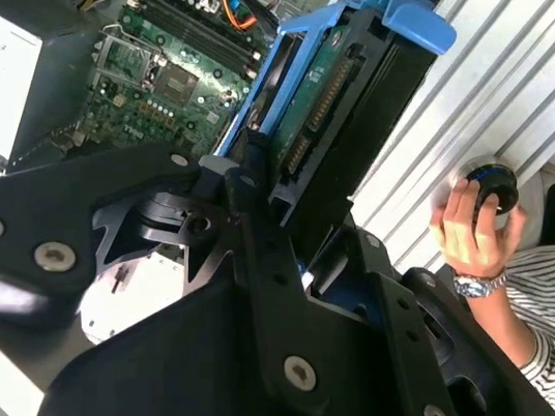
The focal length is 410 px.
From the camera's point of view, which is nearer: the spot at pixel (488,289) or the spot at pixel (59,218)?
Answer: the spot at pixel (59,218)
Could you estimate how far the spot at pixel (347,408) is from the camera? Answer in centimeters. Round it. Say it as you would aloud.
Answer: seven centimetres
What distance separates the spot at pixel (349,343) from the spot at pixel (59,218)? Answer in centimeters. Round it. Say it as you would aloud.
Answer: six centimetres
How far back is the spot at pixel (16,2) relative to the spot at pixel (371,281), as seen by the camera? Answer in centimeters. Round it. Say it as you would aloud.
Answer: twenty-six centimetres
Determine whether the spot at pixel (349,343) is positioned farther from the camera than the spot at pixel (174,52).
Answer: no
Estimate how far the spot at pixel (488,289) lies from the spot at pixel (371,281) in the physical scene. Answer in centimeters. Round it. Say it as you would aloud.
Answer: fifty-seven centimetres
